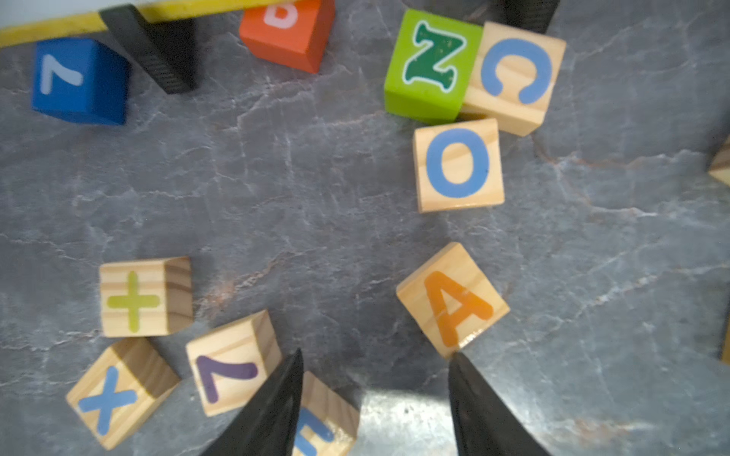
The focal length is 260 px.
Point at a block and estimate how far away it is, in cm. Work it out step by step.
Position in the image: (454, 300)
Edge pixels: (418, 325), (484, 274)
Apparent span = √((484 − 418)² + (325 − 274)²) = 83 px
True span ≈ 3.0 cm
Distance = focal length × true span / apparent span = 260 × 3.0 / 83 = 9.4 cm
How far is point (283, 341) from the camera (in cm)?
11.5
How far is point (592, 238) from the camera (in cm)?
10.4
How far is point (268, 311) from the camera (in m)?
0.115
